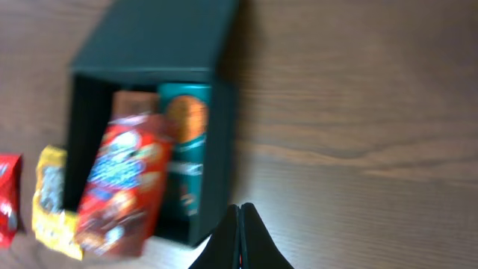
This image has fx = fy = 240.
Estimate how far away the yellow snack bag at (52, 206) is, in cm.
40.5
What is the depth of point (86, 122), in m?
0.328
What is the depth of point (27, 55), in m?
0.448
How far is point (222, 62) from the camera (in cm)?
31.9
